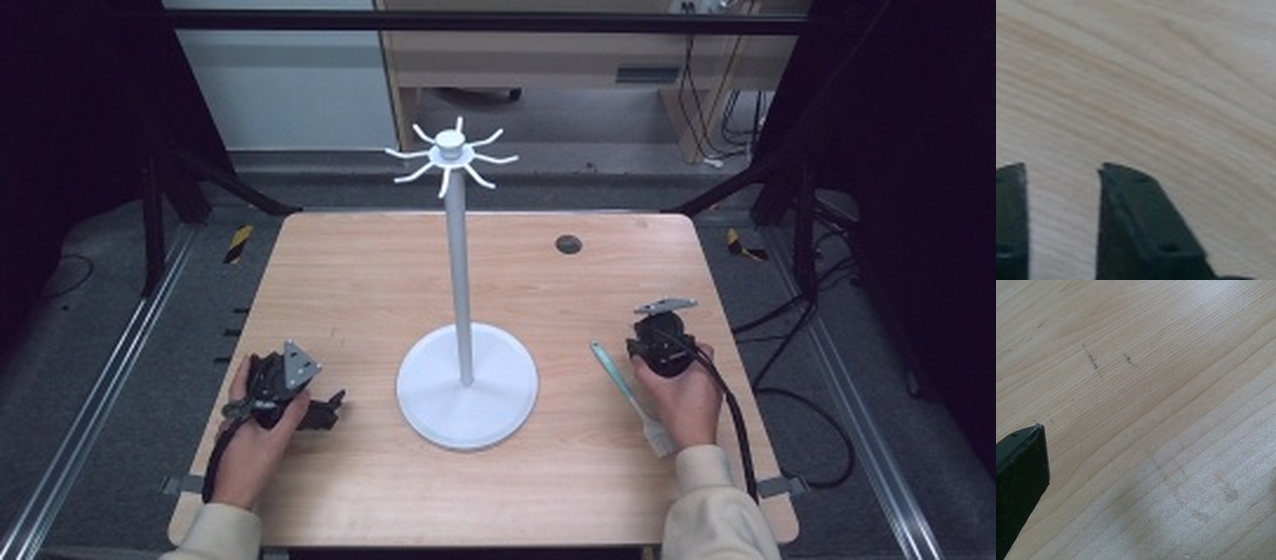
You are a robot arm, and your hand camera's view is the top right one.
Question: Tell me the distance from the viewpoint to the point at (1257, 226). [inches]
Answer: 6.1 inches.

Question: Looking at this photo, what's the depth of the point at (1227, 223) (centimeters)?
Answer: 15.2 centimeters.

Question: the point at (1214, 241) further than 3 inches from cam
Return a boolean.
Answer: True

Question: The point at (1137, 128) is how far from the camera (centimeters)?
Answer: 15.6 centimeters.

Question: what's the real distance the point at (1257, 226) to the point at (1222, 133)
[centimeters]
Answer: 2.8 centimeters.

